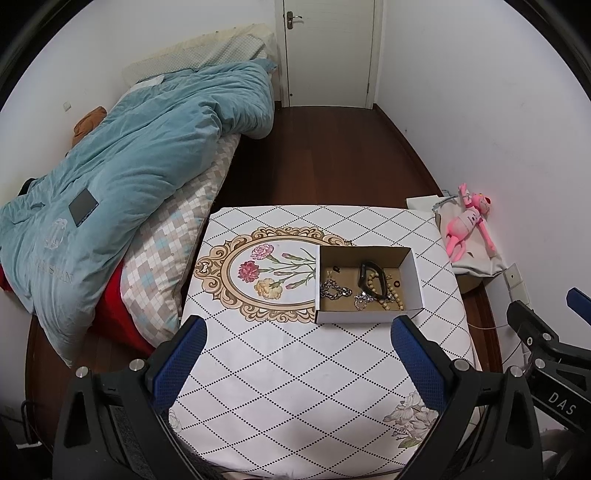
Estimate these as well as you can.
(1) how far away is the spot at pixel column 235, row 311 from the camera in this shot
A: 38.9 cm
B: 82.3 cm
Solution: A
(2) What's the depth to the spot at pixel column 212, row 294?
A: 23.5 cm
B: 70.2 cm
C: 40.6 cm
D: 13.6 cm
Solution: C
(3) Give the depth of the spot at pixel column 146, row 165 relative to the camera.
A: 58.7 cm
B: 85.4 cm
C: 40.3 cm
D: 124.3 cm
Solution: C
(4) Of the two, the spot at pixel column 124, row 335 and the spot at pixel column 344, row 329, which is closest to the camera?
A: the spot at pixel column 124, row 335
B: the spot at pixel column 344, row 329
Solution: B
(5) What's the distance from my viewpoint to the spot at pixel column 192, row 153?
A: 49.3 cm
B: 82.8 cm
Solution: A
